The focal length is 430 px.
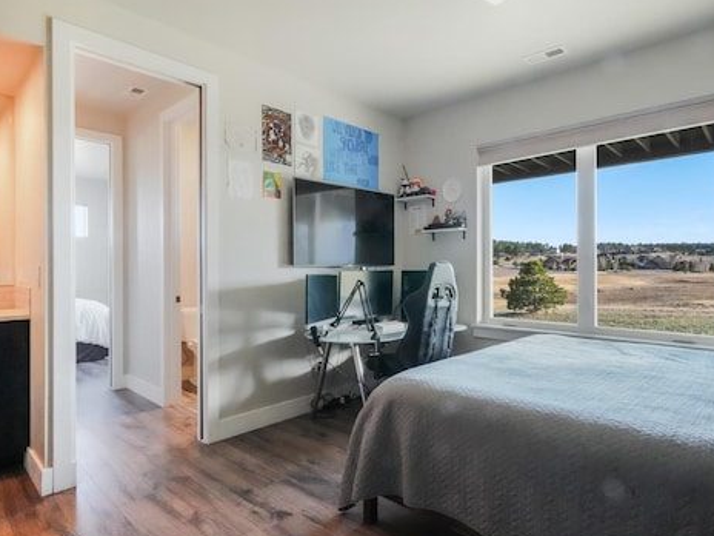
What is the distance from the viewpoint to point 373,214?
12.2 ft

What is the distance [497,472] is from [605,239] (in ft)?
7.49

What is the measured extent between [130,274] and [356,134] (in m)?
2.38

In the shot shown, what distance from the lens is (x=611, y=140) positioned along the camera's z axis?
114 inches

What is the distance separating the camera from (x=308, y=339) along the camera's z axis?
11.1 feet

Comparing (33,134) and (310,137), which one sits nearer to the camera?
(33,134)

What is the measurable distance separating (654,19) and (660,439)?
94.8 inches

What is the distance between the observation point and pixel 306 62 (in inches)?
120

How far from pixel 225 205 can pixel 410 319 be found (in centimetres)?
143

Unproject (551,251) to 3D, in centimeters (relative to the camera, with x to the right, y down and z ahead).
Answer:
(155, -13, 329)

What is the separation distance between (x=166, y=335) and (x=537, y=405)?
118 inches

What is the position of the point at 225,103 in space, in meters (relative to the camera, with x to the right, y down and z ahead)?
(-0.86, -1.08, 2.89)

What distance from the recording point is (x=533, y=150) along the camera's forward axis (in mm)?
3271

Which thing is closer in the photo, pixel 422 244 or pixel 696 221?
pixel 696 221

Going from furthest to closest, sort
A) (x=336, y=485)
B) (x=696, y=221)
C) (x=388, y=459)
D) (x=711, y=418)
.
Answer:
1. (x=696, y=221)
2. (x=336, y=485)
3. (x=388, y=459)
4. (x=711, y=418)

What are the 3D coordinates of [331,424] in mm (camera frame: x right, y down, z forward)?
(-173, 1124, 3086)

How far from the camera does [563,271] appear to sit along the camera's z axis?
127 inches

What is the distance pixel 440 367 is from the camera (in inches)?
75.8

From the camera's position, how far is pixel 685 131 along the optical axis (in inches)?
104

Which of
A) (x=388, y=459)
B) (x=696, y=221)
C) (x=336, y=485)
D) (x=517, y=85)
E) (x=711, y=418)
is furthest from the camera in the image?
(x=517, y=85)

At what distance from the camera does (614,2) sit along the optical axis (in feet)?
7.25

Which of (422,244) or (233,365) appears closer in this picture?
(233,365)

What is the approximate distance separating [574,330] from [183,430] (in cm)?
290
